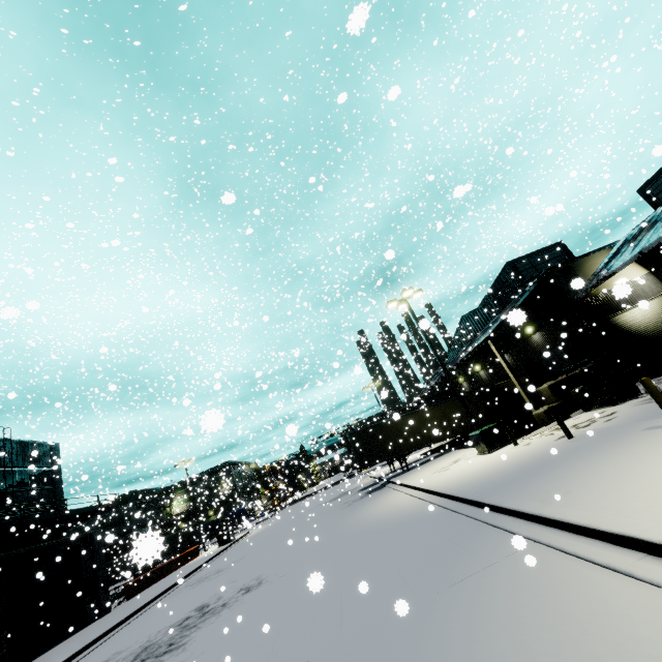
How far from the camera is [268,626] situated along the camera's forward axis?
22.9 ft

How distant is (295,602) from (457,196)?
982cm

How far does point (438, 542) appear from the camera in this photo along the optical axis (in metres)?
7.99

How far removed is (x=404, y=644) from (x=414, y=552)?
3.71 metres

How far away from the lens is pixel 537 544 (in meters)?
5.71

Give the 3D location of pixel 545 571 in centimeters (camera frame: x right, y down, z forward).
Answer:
(313, 351, 482)

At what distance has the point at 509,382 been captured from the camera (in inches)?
1057

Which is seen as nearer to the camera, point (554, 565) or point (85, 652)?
point (554, 565)

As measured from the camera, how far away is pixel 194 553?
33.8 meters

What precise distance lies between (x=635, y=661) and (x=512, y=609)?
1612 millimetres

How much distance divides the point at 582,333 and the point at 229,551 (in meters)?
31.5

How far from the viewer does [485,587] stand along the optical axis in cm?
512

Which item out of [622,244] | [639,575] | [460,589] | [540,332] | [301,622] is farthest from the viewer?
[540,332]

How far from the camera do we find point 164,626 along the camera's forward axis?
11984 millimetres

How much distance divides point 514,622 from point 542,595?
598mm

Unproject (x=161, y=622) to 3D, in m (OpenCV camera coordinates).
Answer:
(-6.58, 11.33, 12.88)

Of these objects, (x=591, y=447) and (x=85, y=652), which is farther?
(x=85, y=652)

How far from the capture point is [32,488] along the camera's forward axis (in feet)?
93.0

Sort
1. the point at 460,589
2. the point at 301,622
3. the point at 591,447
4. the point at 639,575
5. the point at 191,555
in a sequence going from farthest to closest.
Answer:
the point at 191,555 → the point at 591,447 → the point at 301,622 → the point at 460,589 → the point at 639,575

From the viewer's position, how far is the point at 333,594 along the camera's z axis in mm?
7691

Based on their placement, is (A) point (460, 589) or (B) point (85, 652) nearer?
(A) point (460, 589)

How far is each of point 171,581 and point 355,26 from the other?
2999 cm

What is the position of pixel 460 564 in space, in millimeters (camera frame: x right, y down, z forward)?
(2465, 4429, 6285)
